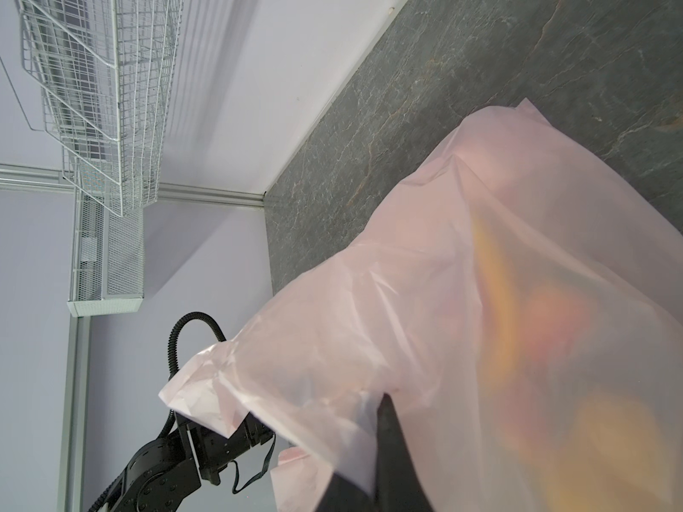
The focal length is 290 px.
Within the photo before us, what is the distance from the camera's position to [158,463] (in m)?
0.33

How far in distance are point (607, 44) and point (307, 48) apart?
1.331 ft

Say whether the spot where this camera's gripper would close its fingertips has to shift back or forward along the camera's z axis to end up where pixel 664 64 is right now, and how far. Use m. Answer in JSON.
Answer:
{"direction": "forward", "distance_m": 0.078}

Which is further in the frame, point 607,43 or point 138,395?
point 138,395

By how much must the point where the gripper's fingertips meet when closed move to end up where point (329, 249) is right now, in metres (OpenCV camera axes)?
(-0.028, -0.061, 0.438)

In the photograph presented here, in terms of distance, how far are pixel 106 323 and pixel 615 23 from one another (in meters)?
0.92

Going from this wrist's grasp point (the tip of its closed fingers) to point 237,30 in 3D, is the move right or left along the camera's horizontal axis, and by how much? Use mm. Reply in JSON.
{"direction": "left", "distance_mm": 164}

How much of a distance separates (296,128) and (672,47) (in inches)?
22.73

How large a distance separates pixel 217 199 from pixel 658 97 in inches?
33.61

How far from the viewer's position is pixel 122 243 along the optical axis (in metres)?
0.66

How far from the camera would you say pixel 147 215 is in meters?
0.76

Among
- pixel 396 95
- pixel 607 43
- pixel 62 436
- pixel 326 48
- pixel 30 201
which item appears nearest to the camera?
pixel 607 43

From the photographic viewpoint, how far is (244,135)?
65.0 centimetres

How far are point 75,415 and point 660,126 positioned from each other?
3.116 feet

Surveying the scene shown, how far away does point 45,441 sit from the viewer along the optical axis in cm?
61.0

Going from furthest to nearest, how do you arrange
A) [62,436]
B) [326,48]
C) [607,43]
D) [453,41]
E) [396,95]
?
[62,436] → [326,48] → [396,95] → [453,41] → [607,43]

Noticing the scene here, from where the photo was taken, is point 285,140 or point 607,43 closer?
point 607,43

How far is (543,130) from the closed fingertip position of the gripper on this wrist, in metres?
0.26

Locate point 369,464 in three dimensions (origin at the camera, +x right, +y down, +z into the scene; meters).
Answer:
(0.007, 0.045, 0.066)

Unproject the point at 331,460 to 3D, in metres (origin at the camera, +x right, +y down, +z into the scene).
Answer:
(-0.002, 0.045, 0.069)

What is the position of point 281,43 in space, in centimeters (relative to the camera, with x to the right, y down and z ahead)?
(-9.3, -31.4, 46.1)

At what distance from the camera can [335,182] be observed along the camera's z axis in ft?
1.68

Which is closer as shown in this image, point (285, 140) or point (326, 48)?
point (326, 48)

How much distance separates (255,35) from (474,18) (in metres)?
0.32

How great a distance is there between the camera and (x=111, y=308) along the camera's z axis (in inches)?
25.13

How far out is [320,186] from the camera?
558 mm

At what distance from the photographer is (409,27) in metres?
0.36
